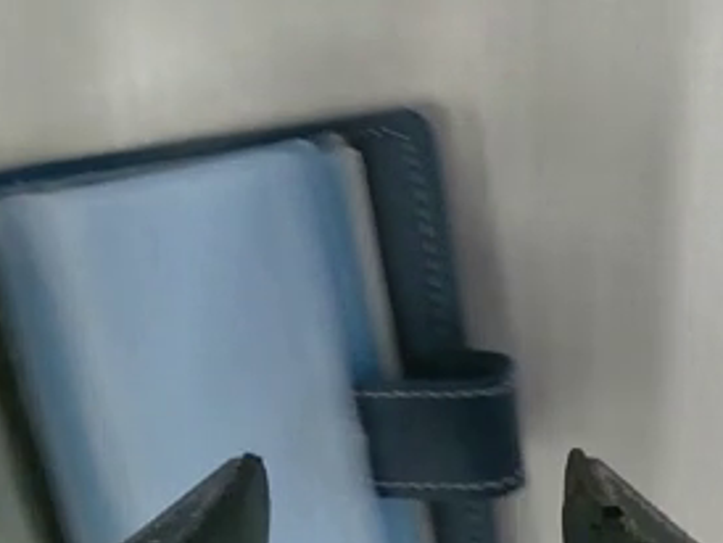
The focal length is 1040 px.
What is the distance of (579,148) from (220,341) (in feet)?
0.229

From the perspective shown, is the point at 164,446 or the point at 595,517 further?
the point at 164,446

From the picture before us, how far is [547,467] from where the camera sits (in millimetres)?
186

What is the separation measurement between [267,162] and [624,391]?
7.3cm

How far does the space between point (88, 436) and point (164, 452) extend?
0.016 metres

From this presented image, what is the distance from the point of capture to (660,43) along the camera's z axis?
6.44 inches

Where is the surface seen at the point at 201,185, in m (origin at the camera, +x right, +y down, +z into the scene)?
(-0.026, -0.014, 0.177)

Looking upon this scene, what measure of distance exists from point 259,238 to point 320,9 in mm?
40

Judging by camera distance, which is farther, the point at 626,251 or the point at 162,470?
the point at 162,470

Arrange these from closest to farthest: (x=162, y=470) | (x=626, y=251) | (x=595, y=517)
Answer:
(x=595, y=517) < (x=626, y=251) < (x=162, y=470)

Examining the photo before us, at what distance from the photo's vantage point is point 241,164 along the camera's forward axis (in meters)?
0.175

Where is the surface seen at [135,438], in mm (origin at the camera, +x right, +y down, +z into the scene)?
(-41, 31, 193)

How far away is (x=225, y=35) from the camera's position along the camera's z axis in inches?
7.21

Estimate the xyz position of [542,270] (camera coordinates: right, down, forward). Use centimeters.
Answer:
(3.1, 0.0, 17.7)

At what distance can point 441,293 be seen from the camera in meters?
0.176

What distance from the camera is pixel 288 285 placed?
17.6 cm

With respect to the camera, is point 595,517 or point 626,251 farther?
point 626,251

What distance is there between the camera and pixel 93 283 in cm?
18.7

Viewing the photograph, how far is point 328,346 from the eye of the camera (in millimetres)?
176

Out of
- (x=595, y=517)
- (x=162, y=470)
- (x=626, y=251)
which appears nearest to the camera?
(x=595, y=517)

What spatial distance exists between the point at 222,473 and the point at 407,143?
6.6cm

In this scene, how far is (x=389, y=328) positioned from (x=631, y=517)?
0.235ft

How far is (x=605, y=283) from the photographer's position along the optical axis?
6.89 inches
